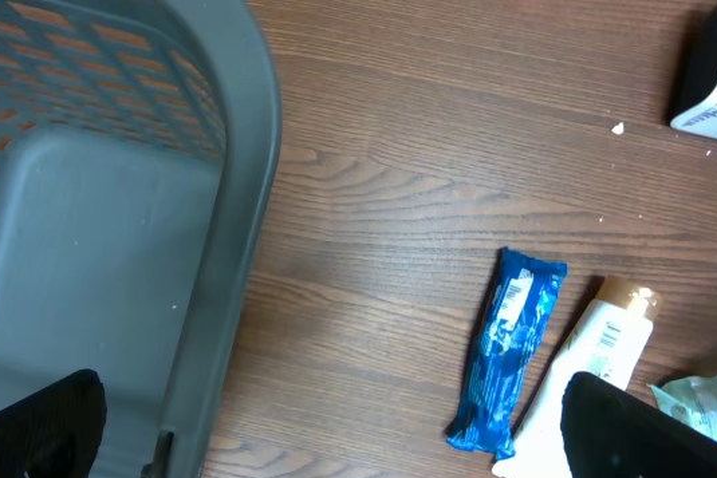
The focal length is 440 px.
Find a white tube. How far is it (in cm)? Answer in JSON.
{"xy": [601, 350], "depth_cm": 37.4}
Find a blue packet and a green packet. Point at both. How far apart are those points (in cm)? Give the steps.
Blue packet: at (530, 281), depth ≈ 38.4 cm
Green packet: at (705, 402), depth ≈ 37.6 cm
Gap across the image ≈ 18.3 cm
Depth gap = 38.4 - 37.6 = 0.8 cm
Straight-line distance = √(gap across the image² + depth gap²) = √(18.3² + 0.8²) = 18.3 cm
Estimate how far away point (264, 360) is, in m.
0.41
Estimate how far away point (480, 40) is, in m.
0.41
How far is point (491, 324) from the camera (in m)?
0.39
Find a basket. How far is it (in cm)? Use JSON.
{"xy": [89, 107], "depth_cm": 32.7}
